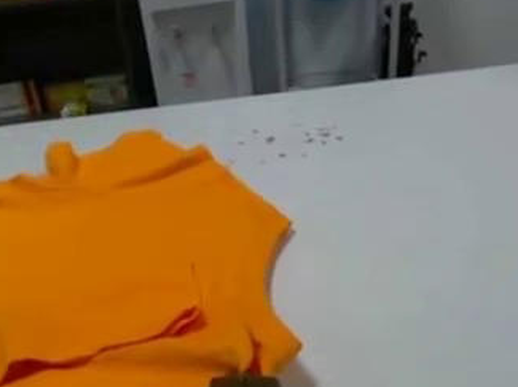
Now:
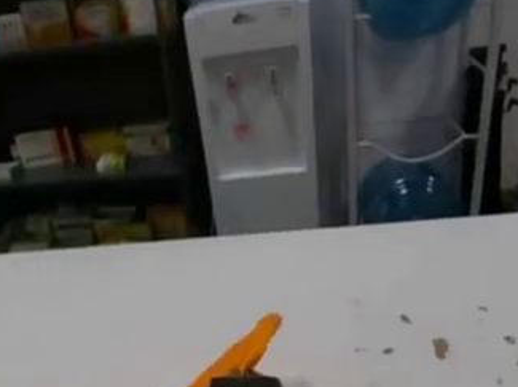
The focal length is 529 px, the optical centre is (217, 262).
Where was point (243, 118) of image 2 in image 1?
[189, 67]
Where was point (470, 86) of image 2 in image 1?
[386, 40]
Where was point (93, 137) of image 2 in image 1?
[57, 89]
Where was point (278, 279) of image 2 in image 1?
[186, 124]
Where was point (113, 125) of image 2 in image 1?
[76, 77]
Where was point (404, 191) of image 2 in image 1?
hidden
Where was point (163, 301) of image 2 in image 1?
[114, 138]
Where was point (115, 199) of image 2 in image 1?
hidden
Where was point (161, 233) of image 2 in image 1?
hidden
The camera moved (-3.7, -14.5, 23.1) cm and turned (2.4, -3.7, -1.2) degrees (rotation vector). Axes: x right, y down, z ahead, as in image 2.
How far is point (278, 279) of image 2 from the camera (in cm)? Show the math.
In image 1: (186, 124)
Lens distortion: small
With the camera's turn undone = (186, 124) rotated by (-2.4, 3.7, 1.2) degrees = (223, 147)
Parallax in y = 147 - 279 = -132 px
Pixels from centre = 147 - 262 = -115 px
Depth = (focal length · move down - pixels from centre · move ahead) / parallax = (529 · (-14.5) - (-115) · 23.1) / (-132) = (-7670.5 - (-2656.5)) / (-132) = -5014 / (-132) = 38.0 cm
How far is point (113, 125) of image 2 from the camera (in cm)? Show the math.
In image 1: (76, 77)
Lens distortion: small
With the camera's turn undone = (76, 77) rotated by (-2.4, 3.7, 1.2) degrees = (117, 102)
Parallax in y = 102 - 125 = -23 px
Pixels from centre = 102 - 262 = -160 px
Depth = (focal length · move down - pixels from centre · move ahead) / parallax = (529 · (-14.5) - (-160) · 23.1) / (-23) = (-7670.5 - (-3696)) / (-23) = -3974.5 / (-23) = 172.8 cm
